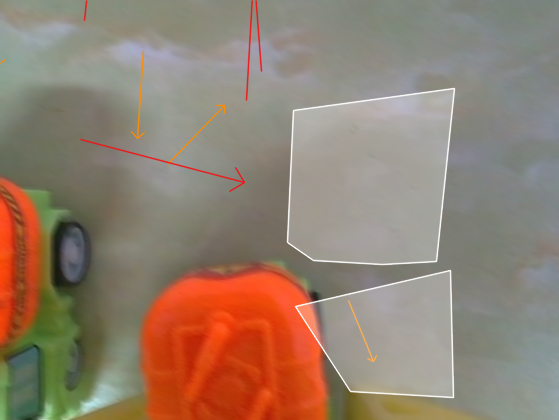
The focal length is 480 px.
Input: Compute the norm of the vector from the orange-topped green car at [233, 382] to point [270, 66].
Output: About 6.3cm.
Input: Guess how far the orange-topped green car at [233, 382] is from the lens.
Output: About 6.2cm.
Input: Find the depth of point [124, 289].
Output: About 9.8cm.
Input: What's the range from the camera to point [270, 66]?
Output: About 9.8cm.
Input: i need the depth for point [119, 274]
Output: About 9.8cm.
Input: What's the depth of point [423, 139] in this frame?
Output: About 9.8cm.
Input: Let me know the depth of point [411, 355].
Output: About 9.8cm.
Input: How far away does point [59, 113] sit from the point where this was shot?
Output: About 9.8cm.
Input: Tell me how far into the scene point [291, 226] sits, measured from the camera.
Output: About 9.8cm.
